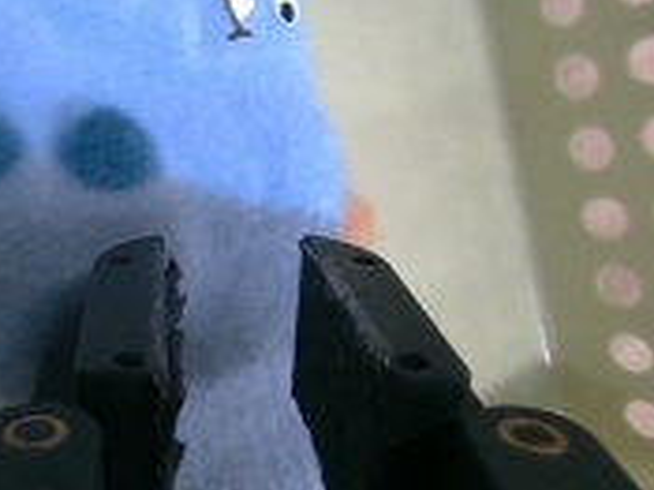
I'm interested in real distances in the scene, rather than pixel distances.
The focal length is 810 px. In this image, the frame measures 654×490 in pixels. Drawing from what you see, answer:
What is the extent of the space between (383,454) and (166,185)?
0.042 metres

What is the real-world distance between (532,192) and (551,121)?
0.055ft

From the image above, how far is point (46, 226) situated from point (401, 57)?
111mm

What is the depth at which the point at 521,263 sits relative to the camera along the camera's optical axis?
20.0 cm

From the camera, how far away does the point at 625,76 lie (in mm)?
171

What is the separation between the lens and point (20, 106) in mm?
88

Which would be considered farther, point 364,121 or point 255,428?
point 364,121

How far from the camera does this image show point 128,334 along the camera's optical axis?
2.97 inches

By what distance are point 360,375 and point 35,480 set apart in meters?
0.033

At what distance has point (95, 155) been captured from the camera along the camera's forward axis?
3.61 inches

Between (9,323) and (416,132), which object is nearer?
(9,323)

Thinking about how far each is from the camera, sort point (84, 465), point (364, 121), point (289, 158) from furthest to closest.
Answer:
point (364, 121) > point (289, 158) > point (84, 465)

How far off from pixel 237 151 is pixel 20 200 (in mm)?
29

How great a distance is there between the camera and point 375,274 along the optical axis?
93 mm

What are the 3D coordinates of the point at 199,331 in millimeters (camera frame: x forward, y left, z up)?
(104, 17, -11)

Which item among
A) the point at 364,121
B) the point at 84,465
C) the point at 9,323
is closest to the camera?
the point at 84,465

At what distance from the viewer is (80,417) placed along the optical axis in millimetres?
66

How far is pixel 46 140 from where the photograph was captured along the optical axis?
0.089 metres

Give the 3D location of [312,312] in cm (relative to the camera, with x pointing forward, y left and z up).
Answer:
(9.5, 0.2, -0.8)

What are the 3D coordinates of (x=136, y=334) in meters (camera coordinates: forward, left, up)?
(0.076, 0.018, -0.009)

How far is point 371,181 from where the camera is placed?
17.7cm

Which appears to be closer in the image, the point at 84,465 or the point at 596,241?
the point at 84,465

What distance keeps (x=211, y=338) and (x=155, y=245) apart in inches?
0.71
